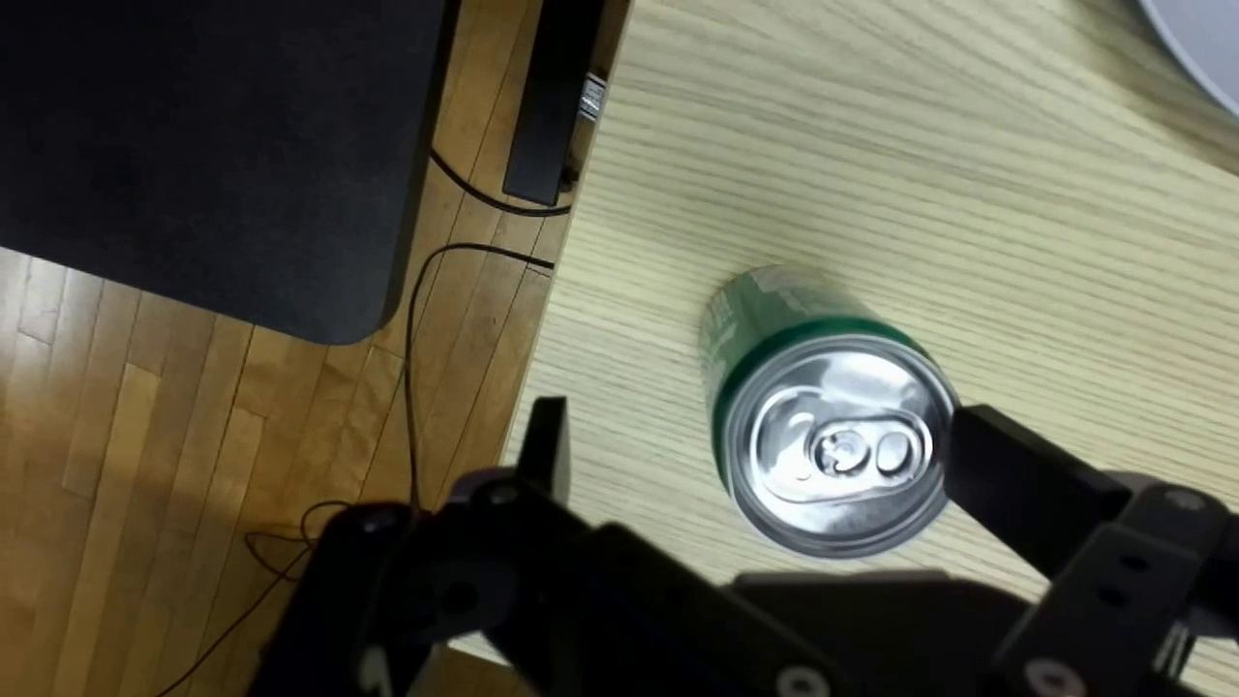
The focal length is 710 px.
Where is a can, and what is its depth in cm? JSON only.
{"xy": [829, 415], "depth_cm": 16.0}
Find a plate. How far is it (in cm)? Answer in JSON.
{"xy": [1210, 34], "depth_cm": 22.0}
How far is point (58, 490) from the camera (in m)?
1.183
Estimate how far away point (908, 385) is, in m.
0.158
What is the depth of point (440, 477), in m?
1.116
